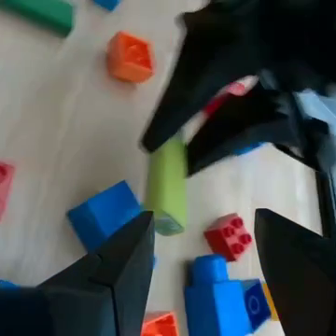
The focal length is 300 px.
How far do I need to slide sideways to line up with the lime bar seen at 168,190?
12 millimeters left
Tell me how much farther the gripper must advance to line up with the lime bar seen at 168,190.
37 millimeters
